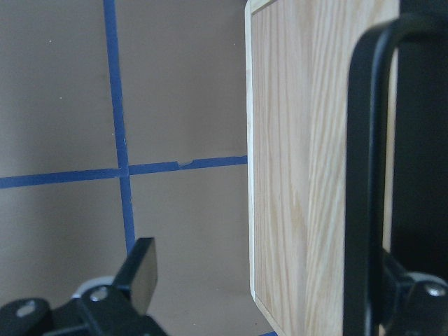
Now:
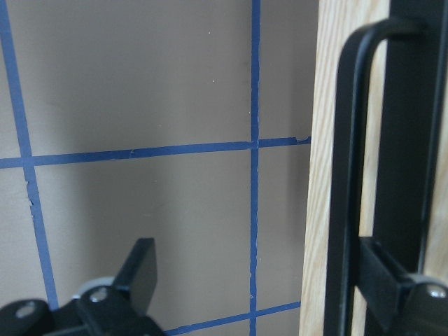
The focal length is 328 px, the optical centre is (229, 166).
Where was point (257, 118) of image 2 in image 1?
[124, 141]
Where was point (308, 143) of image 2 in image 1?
[193, 167]
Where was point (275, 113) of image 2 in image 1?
[147, 134]
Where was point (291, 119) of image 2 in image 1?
[168, 141]
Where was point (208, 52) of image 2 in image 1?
[51, 64]
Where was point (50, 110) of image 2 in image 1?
out of view
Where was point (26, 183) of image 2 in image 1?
out of view
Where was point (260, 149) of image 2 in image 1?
[131, 177]
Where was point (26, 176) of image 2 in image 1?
out of view
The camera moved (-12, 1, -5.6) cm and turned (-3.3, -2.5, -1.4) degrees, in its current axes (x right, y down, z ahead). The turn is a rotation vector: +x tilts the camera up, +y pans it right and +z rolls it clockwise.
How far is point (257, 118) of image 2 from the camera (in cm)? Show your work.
Same point in image 1: (124, 141)
Lens distortion: small
With the camera's turn undone = (124, 141) rotated by (3.3, 2.5, 1.4) degrees = (140, 120)
Shift in x = 140 − 257 = -117 px
Pixels from centre = 140 − 229 = -89 px
Depth = (focal length × move right − pixels from centre × move ahead) ÷ shift = (328 × (-12) − (-89) × (-5.6)) ÷ (-117) = (-3936 − 498.4) ÷ (-117) = -4434.4 ÷ (-117) = 37.9 cm
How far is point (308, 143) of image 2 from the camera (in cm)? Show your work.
Same point in image 1: (193, 167)
Lens distortion: small
With the camera's turn undone = (193, 167) rotated by (3.3, 2.5, 1.4) degrees = (208, 147)
Shift in x = 208 − 308 = -100 px
Pixels from centre = 208 − 229 = -21 px
Depth = (focal length × move right − pixels from centre × move ahead) ÷ shift = (328 × (-12) − (-21) × (-5.6)) ÷ (-100) = (-3936 − 117.6) ÷ (-100) = -4053.6 ÷ (-100) = 40.5 cm
